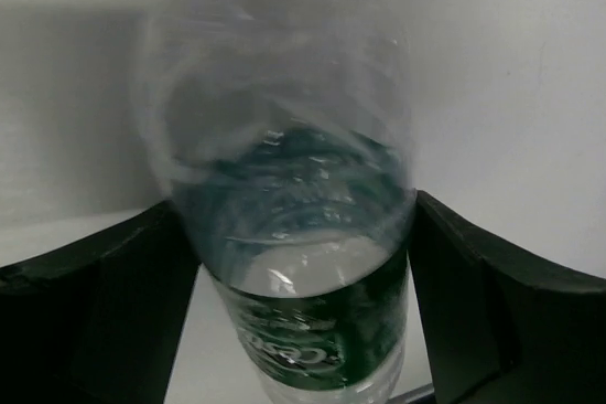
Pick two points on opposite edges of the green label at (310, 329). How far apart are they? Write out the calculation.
Physical size ≈ 5.2 cm
Edges: (241, 343), (405, 310)
Size in pixels = √((405 − 241)² + (343 − 310)²) = 167 px
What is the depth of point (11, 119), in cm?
11.1
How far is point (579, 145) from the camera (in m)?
0.241
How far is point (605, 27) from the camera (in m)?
0.191
